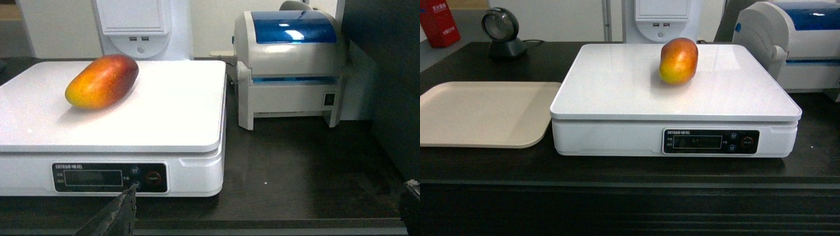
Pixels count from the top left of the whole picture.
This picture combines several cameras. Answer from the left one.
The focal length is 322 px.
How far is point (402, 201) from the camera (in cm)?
9.5
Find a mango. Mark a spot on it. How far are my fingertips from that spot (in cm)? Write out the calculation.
Where the fingertips would meet: pixel (262, 197), depth: about 10.1 cm
Mango: pixel (101, 81), depth: about 40.9 cm
Ahead = object depth - fingertip depth = 40.9 - 10.1 = 30.8 cm
Right of the fingertips: about -17.8 cm
Down from the fingertips: about -7.9 cm
Distance = sqrt(ahead^2 + right^2 + down^2) = sqrt(30.8^2 + (-17.8)^2 + (-7.9)^2) = 36.4 cm
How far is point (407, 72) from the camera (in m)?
0.294
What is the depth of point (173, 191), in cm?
37.7
